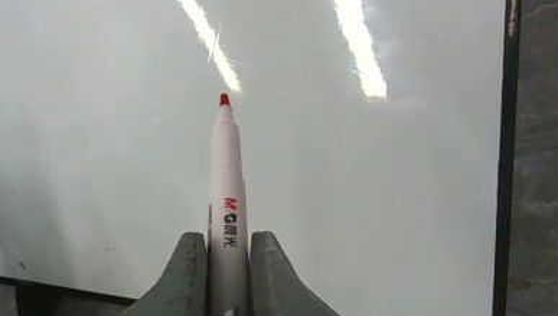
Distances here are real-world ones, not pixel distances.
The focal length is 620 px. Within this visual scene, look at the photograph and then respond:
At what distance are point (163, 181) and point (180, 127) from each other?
0.111ft

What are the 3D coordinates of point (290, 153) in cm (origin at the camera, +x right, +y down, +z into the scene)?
(0.5, -0.2, 30.8)

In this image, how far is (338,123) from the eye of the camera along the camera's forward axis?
0.966 feet

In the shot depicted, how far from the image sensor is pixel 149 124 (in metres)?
0.332

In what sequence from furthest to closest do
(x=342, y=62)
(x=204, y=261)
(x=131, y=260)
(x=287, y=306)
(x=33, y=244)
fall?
(x=33, y=244), (x=131, y=260), (x=342, y=62), (x=204, y=261), (x=287, y=306)

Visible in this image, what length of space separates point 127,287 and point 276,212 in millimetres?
115

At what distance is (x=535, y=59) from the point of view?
0.411 m

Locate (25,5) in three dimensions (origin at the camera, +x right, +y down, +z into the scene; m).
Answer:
(-0.141, -0.085, 0.338)

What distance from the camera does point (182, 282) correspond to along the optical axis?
10.8 cm

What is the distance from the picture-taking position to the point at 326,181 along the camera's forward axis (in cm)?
30.5

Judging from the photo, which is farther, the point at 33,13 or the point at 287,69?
the point at 33,13

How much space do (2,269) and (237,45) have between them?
9.30 inches

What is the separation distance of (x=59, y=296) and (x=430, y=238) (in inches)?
10.04

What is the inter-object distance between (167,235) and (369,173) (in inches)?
4.88

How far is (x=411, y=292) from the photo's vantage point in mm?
304

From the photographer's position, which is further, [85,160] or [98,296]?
[98,296]

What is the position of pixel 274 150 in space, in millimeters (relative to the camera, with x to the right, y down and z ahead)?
(-3, -3, 310)

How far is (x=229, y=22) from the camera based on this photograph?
0.300 metres

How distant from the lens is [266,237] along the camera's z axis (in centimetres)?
14.0

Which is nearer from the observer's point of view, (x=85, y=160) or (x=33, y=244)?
(x=85, y=160)

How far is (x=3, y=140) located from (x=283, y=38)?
0.196 m

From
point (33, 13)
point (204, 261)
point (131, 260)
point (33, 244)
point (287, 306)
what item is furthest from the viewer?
point (33, 244)

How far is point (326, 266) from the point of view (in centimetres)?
31.8
